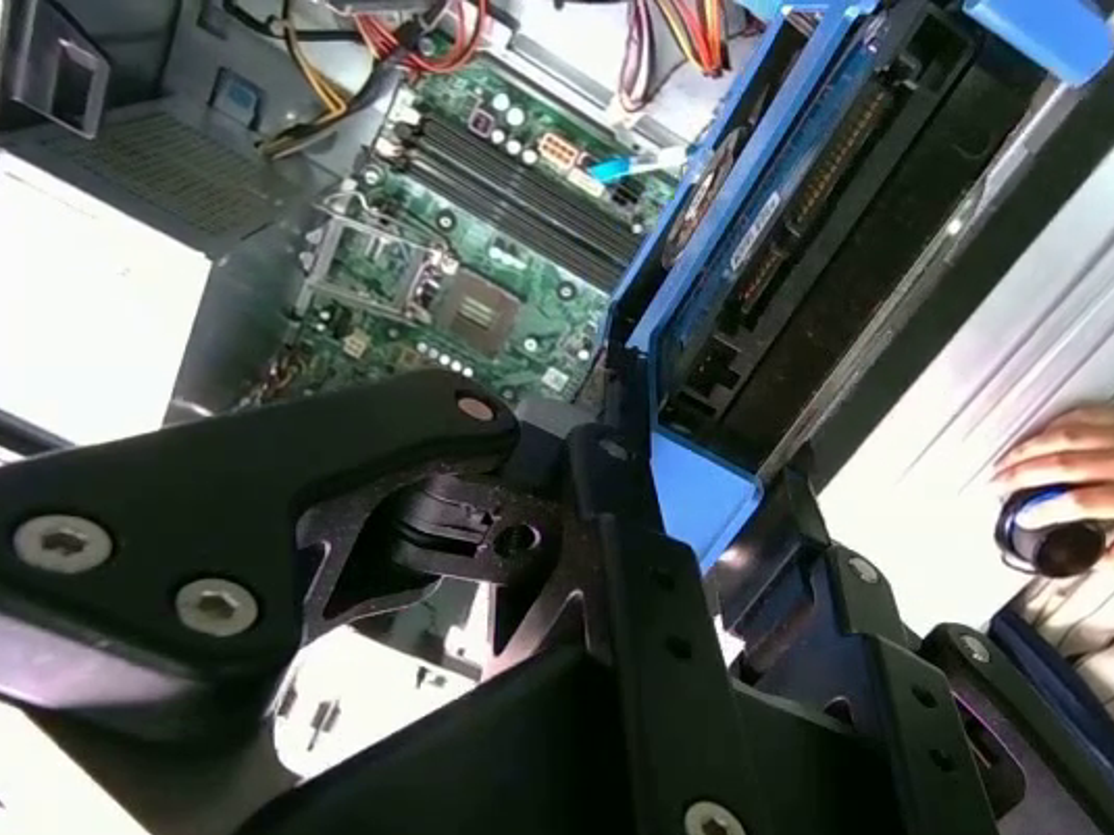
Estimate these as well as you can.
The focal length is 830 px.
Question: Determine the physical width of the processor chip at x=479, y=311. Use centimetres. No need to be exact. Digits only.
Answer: 4

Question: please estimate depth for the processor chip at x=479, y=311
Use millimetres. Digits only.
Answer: 471

